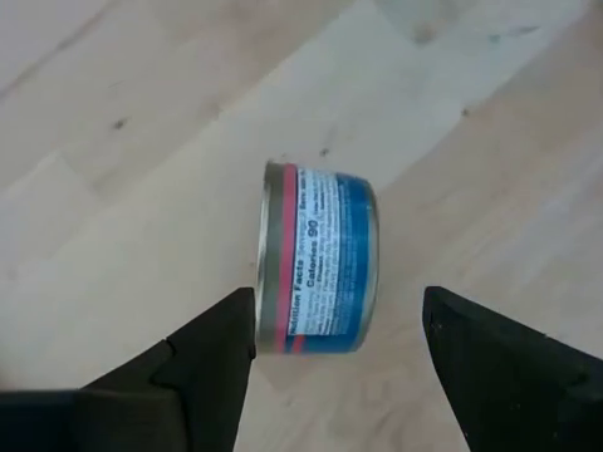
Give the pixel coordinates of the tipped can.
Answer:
(318, 256)

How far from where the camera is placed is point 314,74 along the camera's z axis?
0.243 metres

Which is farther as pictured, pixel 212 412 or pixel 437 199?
pixel 437 199

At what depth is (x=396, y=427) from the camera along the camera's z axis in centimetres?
22.4

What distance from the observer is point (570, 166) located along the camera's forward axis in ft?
0.797

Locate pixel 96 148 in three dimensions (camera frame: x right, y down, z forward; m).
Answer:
(-0.118, -0.044, 0.233)

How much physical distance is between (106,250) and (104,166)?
48 millimetres

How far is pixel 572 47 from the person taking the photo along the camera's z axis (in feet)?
0.822

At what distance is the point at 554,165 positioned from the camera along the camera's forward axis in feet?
0.797

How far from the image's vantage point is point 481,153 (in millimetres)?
242

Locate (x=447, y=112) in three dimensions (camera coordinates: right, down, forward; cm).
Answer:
(8.8, -6.8, 24.3)

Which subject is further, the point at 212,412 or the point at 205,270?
the point at 205,270

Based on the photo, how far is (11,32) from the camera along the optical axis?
0.780 feet

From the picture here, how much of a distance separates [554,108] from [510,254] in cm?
9.4

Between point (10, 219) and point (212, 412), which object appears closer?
point (212, 412)

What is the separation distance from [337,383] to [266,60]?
191mm

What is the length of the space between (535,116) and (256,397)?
0.765 ft

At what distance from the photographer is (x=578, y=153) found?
0.244m
